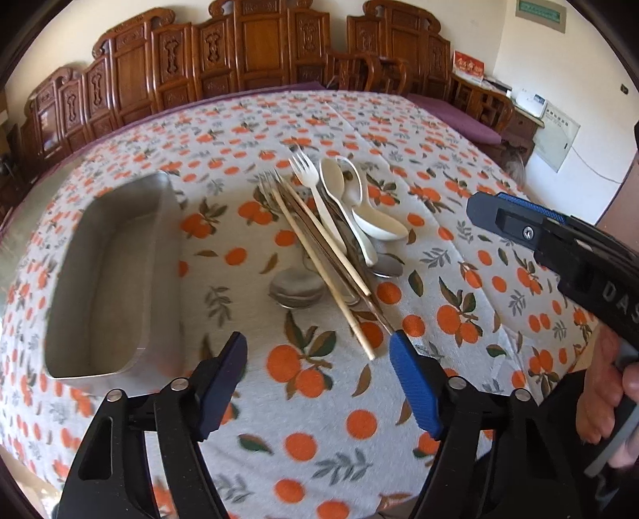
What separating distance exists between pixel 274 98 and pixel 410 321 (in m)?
0.601

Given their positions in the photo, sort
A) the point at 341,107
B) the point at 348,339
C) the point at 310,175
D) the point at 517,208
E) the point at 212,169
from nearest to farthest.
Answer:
the point at 517,208
the point at 348,339
the point at 310,175
the point at 212,169
the point at 341,107

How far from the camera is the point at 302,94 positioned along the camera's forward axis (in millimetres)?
534

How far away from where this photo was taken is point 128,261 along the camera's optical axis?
198 millimetres

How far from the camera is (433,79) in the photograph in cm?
103.3

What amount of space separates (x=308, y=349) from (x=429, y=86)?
1635 mm

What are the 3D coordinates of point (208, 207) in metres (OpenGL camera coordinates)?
(-0.123, 0.071, -0.247)

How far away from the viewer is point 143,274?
0.191 m

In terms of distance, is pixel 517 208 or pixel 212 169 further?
pixel 212 169

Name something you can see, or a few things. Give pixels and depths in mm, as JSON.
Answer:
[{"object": "tray", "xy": [108, 272], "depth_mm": 189}, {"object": "chopsticks", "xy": [315, 259], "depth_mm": 206}]

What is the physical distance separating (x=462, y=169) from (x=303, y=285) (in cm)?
34.5

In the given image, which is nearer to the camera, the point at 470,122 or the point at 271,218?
the point at 271,218

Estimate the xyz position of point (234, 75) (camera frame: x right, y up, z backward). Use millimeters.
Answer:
(-416, 963, -866)

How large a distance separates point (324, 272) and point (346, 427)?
12.1 cm

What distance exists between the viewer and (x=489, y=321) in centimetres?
18.2

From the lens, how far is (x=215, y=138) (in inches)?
13.96

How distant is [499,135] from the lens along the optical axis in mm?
811

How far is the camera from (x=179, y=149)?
1.107 feet
